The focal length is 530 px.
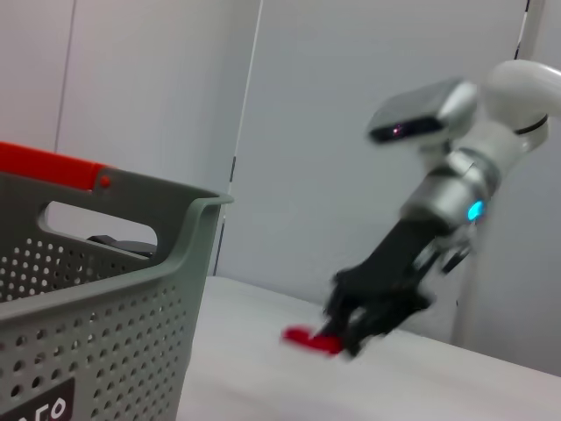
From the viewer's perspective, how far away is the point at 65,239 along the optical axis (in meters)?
0.434

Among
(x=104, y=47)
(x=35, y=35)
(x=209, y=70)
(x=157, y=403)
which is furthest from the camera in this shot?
(x=209, y=70)

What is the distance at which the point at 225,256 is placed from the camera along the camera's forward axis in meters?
0.917

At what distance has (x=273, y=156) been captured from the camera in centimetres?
88.1

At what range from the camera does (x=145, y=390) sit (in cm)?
30.8

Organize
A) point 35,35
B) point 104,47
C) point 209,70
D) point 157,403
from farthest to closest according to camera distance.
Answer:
point 209,70 > point 104,47 > point 35,35 > point 157,403

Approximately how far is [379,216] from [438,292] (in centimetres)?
14.6

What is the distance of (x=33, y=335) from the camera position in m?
0.212

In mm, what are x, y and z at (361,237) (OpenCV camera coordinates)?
(138, 37, 847)

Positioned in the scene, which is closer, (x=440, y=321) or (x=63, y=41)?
(x=63, y=41)

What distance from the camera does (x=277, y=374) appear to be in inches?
22.30

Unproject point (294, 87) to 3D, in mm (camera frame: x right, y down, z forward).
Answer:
(32, -205, 863)

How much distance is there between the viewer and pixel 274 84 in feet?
2.863

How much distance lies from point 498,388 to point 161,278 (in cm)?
50.9

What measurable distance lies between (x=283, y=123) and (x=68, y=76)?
40.3 centimetres

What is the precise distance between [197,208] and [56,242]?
18.9 centimetres

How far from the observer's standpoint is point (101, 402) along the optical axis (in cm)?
26.5

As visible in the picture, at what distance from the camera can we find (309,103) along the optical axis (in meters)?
0.858

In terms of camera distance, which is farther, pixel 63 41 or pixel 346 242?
pixel 346 242

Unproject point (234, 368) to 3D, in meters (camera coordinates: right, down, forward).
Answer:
(-0.042, 0.162, 0.562)

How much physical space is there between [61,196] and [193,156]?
362 millimetres

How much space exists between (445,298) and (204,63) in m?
0.499

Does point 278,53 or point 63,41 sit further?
point 278,53
